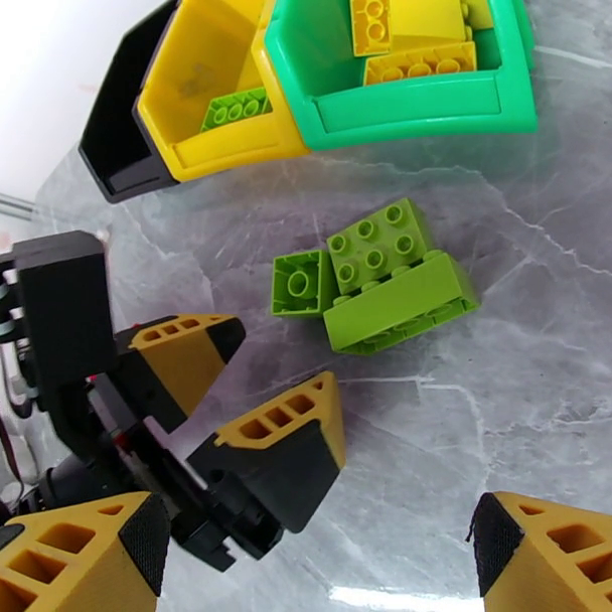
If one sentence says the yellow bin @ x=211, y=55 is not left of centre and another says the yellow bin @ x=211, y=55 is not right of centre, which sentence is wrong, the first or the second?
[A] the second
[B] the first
[B] the first
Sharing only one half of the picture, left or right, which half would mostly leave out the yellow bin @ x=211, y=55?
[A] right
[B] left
[A] right
